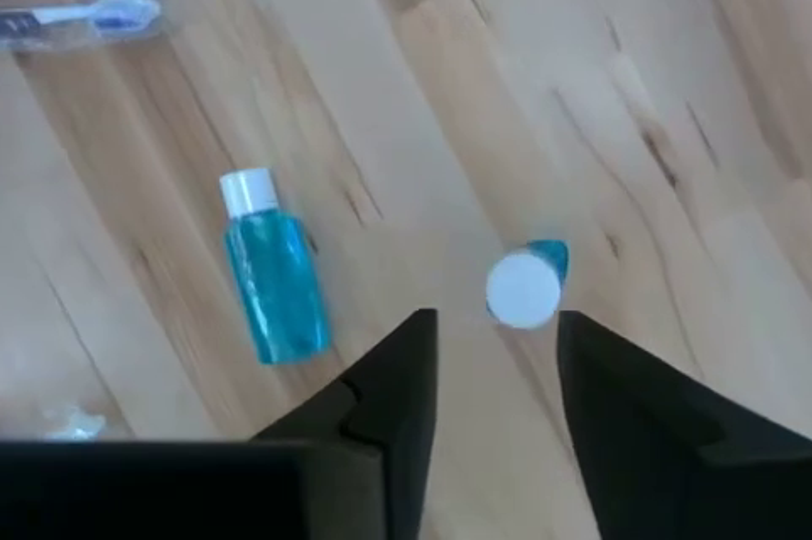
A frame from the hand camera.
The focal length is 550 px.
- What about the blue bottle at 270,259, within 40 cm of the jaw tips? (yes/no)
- Yes
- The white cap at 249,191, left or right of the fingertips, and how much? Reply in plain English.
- The left-right offset of the white cap at 249,191 with respect to the end effector is 10.0 cm left.
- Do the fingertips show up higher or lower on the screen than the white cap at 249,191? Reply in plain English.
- In the picture, the fingertips appear lower than the white cap at 249,191.
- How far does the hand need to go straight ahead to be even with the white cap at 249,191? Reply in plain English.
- Ignoring sideways offset, the white cap at 249,191 is ahead of the fingertips along the gripper's pointing direction by 14.3 cm.
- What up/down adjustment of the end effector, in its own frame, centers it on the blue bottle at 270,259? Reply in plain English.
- The up/down move of the end effector in its own frame that lines it up with the blue bottle at 270,259 is 4.1 cm down.
